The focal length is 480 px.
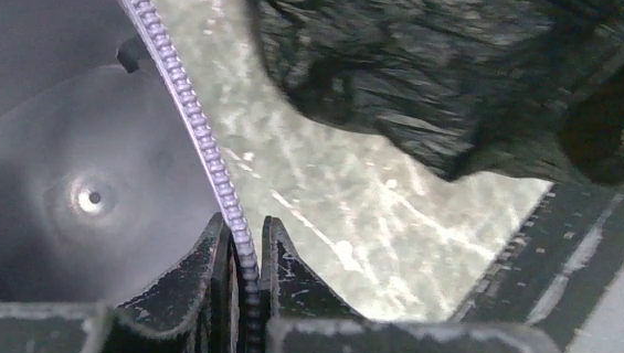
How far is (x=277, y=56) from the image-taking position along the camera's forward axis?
40.8 centimetres

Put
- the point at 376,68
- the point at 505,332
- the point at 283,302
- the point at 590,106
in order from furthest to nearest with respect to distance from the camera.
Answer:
the point at 376,68, the point at 590,106, the point at 283,302, the point at 505,332

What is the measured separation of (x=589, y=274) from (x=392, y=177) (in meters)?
0.239

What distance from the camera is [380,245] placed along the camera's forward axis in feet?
1.540

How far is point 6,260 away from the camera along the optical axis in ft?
0.786

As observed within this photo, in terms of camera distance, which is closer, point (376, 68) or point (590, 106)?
point (590, 106)

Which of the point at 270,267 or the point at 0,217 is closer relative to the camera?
the point at 270,267

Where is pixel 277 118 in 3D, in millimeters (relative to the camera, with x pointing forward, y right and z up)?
(449, -33, 55)

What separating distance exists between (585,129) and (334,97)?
20.4 centimetres

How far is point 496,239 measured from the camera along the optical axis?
502 mm

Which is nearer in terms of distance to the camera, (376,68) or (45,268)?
(45,268)

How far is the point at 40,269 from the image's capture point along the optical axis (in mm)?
243

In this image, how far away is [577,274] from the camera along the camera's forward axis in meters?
0.519

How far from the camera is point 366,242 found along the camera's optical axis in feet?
1.529

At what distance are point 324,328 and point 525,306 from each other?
0.530 meters

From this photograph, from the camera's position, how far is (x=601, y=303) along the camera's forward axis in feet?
1.720

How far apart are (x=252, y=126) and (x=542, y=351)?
41.9cm

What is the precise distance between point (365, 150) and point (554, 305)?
0.839 feet

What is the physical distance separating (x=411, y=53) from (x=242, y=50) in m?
0.166

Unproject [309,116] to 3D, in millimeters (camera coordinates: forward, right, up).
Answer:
(440, -3, 56)

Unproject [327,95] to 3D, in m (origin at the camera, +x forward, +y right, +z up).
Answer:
(0.397, 0.012, 0.067)

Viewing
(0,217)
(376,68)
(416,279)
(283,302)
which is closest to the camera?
(283,302)

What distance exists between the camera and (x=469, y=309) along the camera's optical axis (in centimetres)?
48.7
